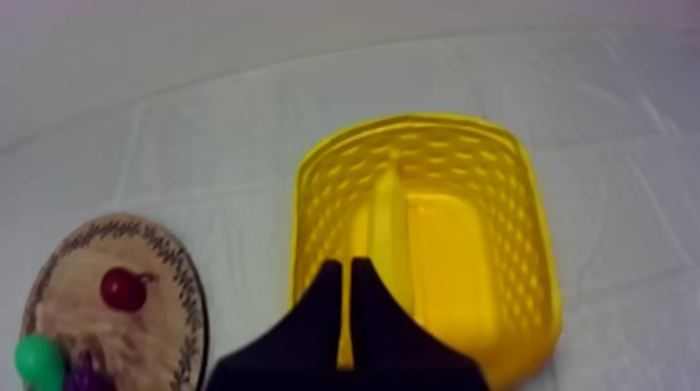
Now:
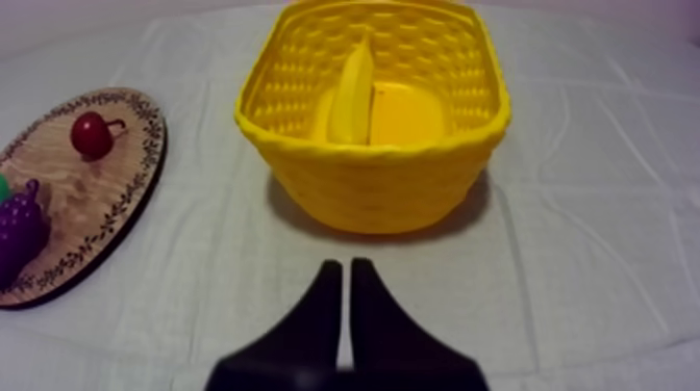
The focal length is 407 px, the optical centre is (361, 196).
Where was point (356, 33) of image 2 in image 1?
[380, 156]
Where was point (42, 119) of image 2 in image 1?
[58, 252]
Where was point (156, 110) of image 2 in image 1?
[180, 252]
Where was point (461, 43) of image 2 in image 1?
[500, 162]
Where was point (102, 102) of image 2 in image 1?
[116, 234]
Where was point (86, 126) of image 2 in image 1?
[115, 287]
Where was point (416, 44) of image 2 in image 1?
[448, 157]
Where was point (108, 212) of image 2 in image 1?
[172, 380]
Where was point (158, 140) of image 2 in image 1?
[195, 294]
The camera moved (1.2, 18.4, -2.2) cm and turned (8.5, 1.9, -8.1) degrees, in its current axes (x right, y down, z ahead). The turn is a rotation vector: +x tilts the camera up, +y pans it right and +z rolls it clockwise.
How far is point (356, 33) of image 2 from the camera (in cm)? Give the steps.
In image 1: (380, 156)
Lens distortion: too large to triangulate
Estimated depth ~ 38.5 cm
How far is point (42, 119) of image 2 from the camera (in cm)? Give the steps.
In image 1: (58, 252)
Lens distortion: too large to triangulate
Estimated depth ~ 42.6 cm
